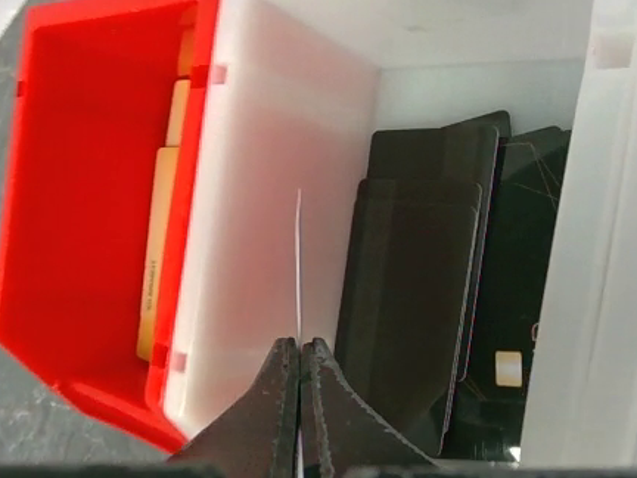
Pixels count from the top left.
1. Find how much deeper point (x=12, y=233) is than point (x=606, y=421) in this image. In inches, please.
approx. 5.7 inches
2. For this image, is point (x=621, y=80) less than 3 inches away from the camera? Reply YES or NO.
NO
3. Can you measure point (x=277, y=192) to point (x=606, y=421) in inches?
approx. 5.0 inches
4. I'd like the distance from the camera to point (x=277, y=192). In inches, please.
approx. 8.4 inches
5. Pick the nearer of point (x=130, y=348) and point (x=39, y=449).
point (x=130, y=348)
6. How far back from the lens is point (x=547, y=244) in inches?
approx. 7.9 inches
